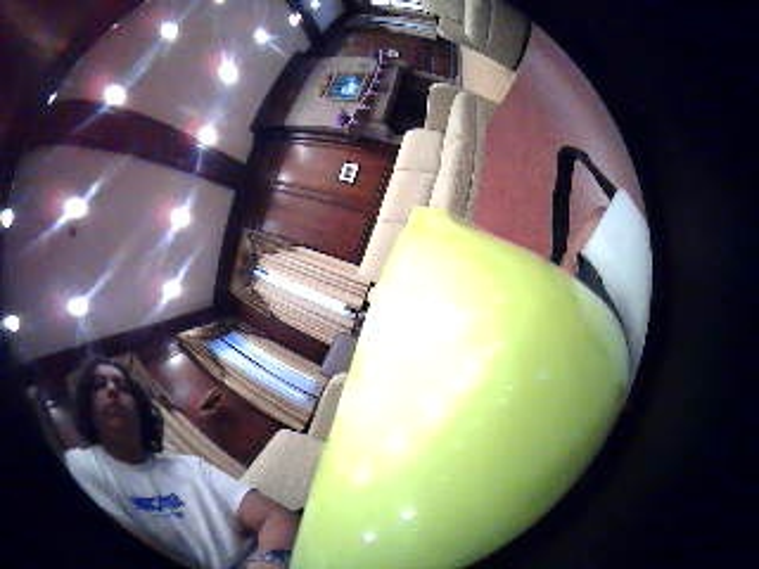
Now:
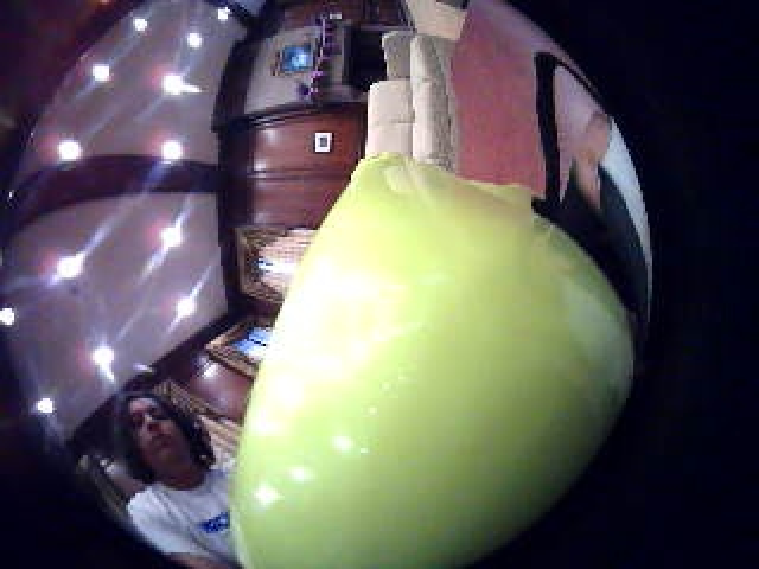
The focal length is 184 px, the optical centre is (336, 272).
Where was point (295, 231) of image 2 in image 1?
[299, 248]
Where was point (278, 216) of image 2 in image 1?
[287, 230]
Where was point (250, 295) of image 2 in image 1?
[237, 297]
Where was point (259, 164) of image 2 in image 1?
[284, 176]
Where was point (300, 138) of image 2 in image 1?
[328, 163]
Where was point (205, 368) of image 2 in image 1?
[171, 355]
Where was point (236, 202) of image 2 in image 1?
[250, 205]
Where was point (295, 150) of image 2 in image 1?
[321, 173]
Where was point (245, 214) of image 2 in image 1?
[256, 219]
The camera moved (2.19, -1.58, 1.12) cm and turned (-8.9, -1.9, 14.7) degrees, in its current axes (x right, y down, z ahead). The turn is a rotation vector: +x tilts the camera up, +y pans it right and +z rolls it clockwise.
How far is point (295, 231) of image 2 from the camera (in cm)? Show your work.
Match in image 1: (299, 248)
Lens distortion: small
With the camera's turn undone = (299, 248) rotated by (8.9, 1.9, -14.7) degrees = (296, 228)
Disparity in y = 228 − 231 = -3 px, too small to triangulate
Estimated depth ≈ 344.0 cm
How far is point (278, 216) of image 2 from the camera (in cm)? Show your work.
Match in image 1: (287, 230)
Lens distortion: small
With the camera's turn undone = (287, 230) rotated by (8.9, 1.9, -14.7) degrees = (278, 213)
Disparity in y = 213 − 216 = -3 px, too small to triangulate
Estimated depth ≈ 360.9 cm
